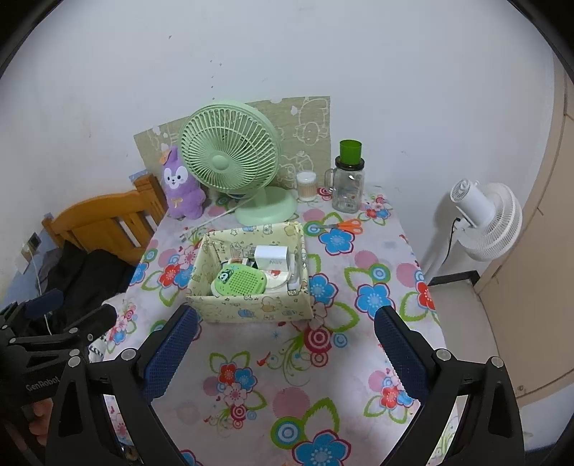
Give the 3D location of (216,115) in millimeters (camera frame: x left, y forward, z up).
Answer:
(122, 329, 230)

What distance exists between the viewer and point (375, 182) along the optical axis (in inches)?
25.81

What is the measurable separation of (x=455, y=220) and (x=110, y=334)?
1032mm

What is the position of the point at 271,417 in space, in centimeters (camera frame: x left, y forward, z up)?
(2.2, 26.3, -26.5)

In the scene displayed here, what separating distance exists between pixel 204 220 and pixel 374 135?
1.825 ft

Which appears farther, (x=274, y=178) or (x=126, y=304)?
(x=274, y=178)

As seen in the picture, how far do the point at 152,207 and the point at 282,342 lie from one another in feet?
2.054

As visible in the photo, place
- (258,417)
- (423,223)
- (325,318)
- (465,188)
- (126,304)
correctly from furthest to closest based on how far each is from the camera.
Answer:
(423,223), (465,188), (126,304), (325,318), (258,417)

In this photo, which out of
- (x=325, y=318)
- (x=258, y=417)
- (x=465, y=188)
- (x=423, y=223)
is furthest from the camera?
(x=423, y=223)

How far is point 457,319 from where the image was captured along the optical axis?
0.966m

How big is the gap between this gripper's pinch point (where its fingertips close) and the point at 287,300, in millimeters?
190

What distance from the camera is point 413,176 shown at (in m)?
0.626

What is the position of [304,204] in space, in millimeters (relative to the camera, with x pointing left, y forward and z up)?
(-52, 609, 113)

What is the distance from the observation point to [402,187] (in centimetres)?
65.9

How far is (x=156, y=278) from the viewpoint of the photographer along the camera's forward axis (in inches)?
18.94

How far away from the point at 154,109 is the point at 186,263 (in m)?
0.459

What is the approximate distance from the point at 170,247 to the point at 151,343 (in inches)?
21.28

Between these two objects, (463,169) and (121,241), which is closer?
(463,169)

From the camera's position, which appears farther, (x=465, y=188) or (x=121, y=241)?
(x=121, y=241)

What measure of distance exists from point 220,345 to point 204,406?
0.396 ft

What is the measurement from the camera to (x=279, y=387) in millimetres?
299

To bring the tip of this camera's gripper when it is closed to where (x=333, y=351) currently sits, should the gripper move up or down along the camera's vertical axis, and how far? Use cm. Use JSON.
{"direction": "down", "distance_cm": 14.0}

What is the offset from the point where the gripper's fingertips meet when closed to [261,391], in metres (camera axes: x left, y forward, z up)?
(0.039, 0.167, -0.196)

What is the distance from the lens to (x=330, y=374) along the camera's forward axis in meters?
0.305

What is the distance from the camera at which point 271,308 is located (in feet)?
1.087

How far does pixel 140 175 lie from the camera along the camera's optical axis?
0.614 metres

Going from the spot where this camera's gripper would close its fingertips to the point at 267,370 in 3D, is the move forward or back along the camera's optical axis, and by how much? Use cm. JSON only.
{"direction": "forward", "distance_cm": 19.1}
